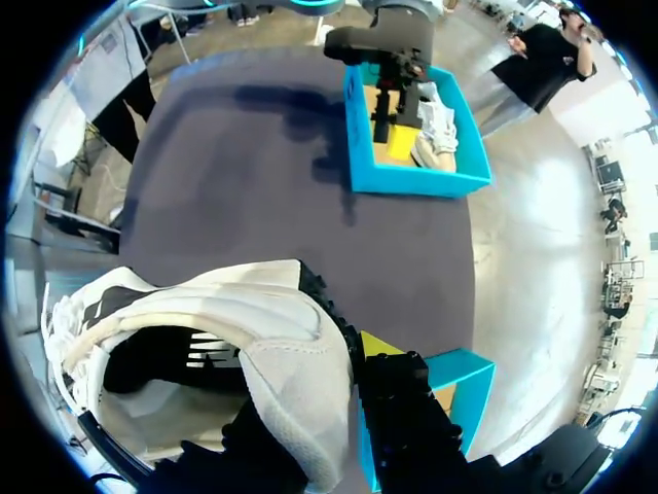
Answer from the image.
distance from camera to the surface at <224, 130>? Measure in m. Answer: 0.425 m.
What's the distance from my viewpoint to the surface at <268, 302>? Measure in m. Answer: 0.082 m.
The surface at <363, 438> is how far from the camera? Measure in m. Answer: 0.402 m.
